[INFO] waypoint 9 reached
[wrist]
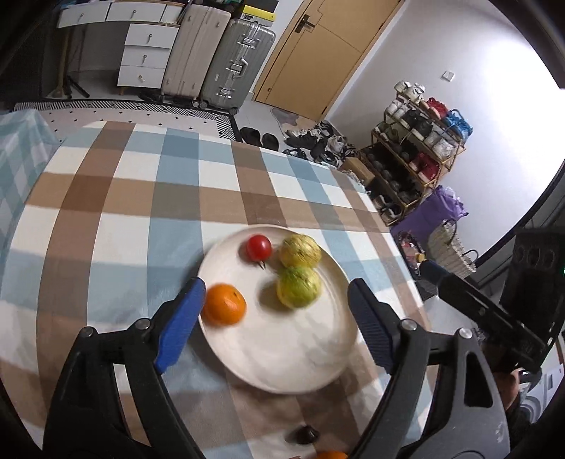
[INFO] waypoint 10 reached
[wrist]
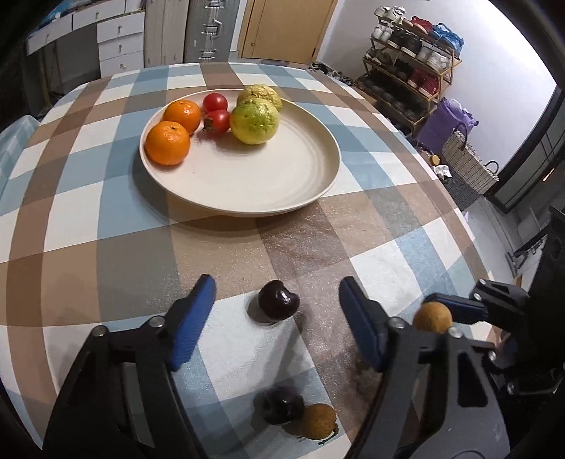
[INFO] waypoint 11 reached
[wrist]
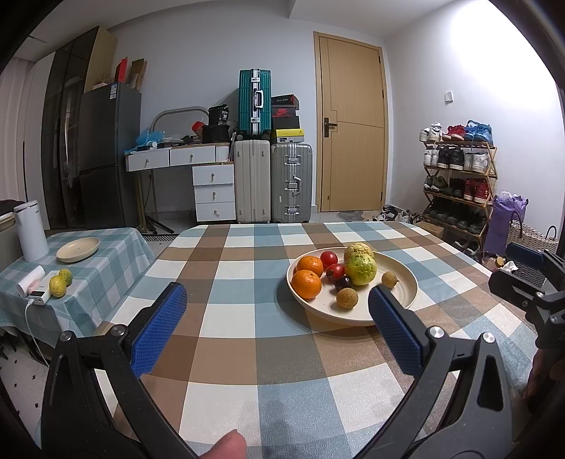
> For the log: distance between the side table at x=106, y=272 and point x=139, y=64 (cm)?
241.9
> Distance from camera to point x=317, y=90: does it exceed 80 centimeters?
Yes
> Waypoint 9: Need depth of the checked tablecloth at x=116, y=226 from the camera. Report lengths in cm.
20.0
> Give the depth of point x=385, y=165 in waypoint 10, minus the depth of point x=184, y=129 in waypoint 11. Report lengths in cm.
-167.2
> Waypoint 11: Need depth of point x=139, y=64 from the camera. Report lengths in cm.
158.8
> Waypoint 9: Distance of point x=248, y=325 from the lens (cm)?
20.4
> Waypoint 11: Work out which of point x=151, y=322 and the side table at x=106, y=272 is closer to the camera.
point x=151, y=322
